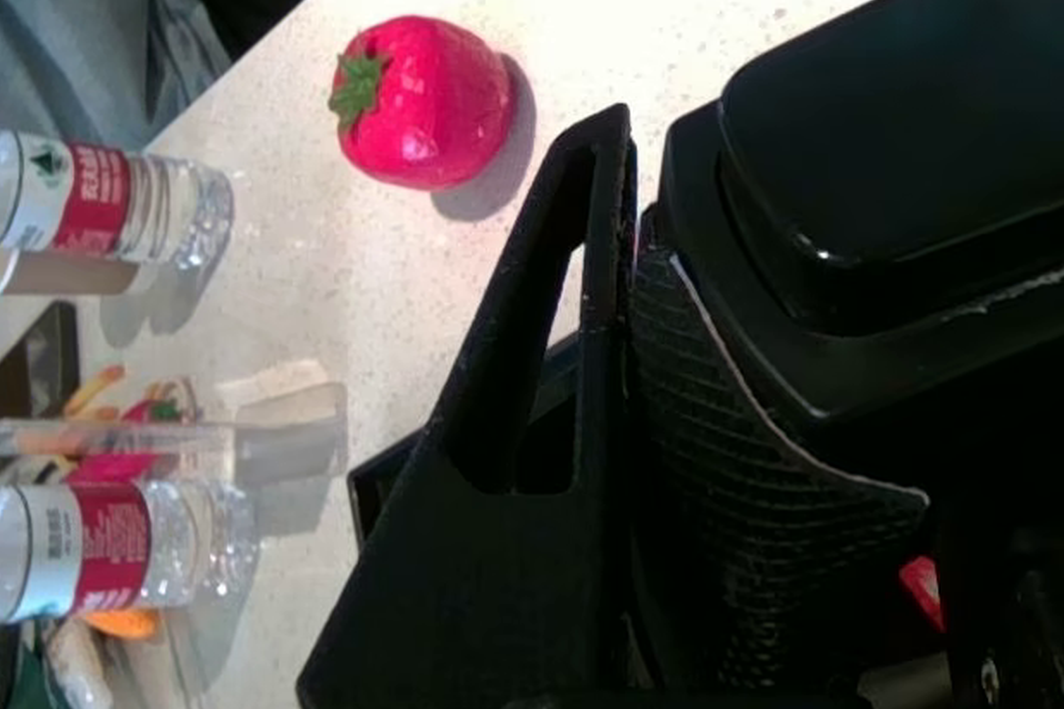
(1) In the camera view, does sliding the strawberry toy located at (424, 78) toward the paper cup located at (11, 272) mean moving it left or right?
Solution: Left
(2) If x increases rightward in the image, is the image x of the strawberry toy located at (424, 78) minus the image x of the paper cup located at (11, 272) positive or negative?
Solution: Positive
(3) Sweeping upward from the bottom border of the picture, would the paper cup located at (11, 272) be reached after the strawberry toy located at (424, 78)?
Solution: No
